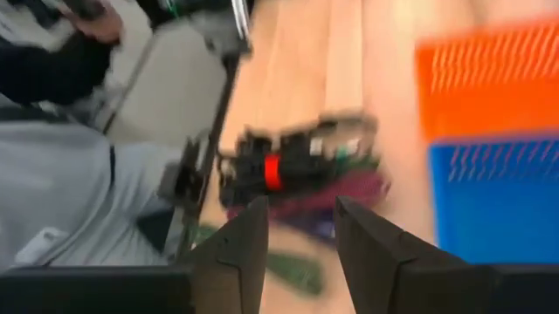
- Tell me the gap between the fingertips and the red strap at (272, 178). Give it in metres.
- approx. 0.158 metres
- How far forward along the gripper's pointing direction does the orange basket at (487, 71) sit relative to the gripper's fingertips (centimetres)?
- approx. 19.2 centimetres
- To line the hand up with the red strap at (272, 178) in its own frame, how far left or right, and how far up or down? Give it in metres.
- left by 0.015 metres / down by 0.055 metres
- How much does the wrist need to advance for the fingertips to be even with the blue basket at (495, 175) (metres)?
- approx. 0.117 metres
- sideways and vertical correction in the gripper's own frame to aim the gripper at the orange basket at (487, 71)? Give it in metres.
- right by 0.196 metres / up by 0.040 metres
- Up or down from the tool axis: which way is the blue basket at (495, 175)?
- down
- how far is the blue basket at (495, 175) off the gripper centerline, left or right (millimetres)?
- right by 170 millimetres
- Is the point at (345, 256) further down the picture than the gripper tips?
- yes
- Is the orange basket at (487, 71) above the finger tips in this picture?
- yes
